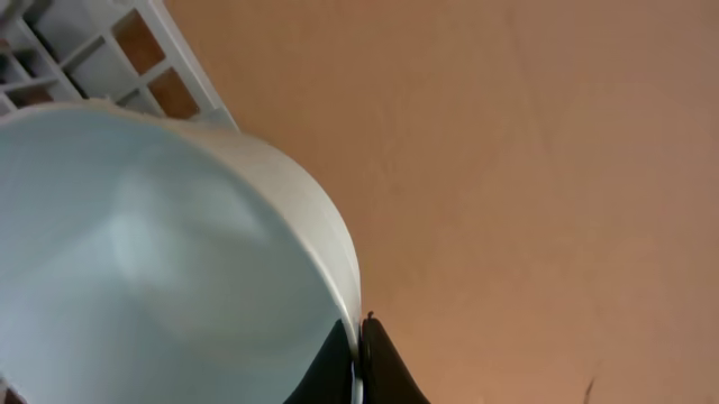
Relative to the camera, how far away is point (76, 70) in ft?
0.700

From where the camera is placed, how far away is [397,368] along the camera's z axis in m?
0.066

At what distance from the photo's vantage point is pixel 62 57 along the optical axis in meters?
0.209

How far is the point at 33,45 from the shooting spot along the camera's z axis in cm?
20.3

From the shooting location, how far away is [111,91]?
0.216 m

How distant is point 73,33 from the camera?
0.665 ft

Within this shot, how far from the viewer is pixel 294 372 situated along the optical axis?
145 mm
